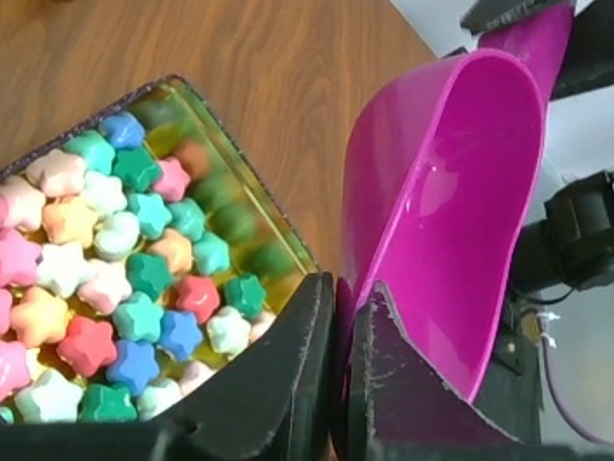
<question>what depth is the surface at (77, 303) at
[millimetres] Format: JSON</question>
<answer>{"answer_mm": 300}</answer>
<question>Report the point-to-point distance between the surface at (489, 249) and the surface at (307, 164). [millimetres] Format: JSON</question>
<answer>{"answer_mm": 308}</answer>
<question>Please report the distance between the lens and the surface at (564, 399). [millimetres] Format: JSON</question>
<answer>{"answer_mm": 678}</answer>
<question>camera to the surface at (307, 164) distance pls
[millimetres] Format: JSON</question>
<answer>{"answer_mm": 480}</answer>
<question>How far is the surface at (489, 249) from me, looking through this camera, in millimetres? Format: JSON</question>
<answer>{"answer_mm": 180}</answer>
